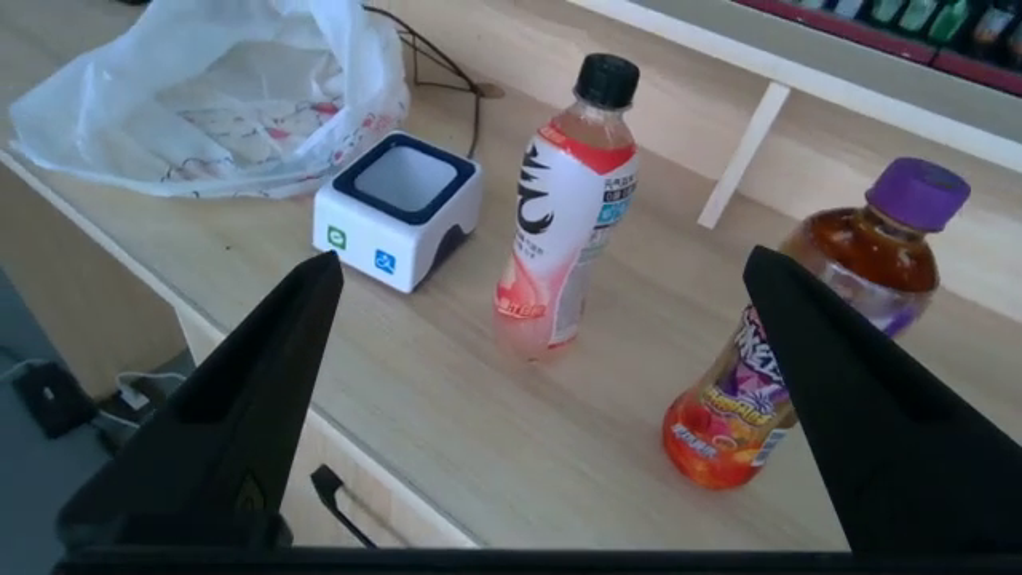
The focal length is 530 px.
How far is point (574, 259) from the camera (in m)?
0.31
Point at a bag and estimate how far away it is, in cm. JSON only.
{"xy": [246, 90], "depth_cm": 59.8}
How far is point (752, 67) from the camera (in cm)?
43.9
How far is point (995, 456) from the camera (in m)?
0.07
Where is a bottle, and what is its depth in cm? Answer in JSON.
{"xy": [577, 178], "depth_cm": 27.0}
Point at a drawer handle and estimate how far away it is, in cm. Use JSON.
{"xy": [328, 484], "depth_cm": 37.7}
